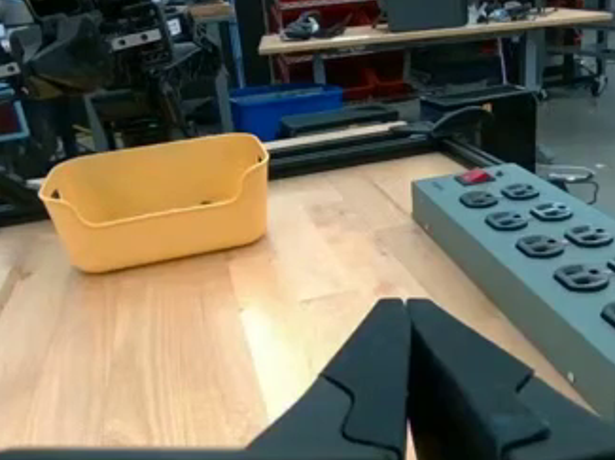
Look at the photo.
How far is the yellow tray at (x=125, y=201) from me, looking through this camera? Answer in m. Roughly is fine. Its depth is about 0.62 metres.
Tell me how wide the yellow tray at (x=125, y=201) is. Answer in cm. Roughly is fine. Best guess: 18 centimetres.
